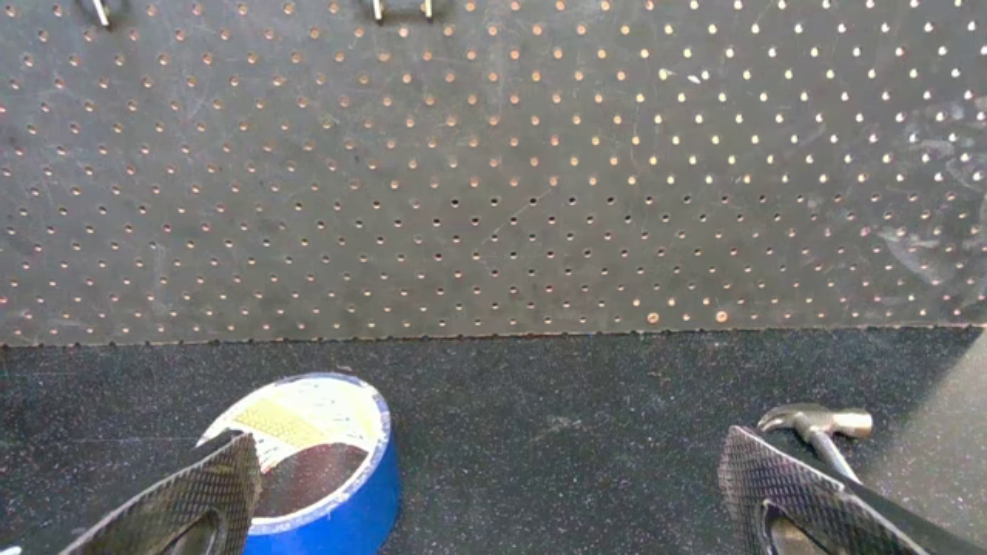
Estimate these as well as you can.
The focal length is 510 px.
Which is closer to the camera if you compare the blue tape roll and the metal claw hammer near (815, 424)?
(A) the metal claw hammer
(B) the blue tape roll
B
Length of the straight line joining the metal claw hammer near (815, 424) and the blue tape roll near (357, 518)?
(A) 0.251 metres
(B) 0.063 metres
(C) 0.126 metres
A
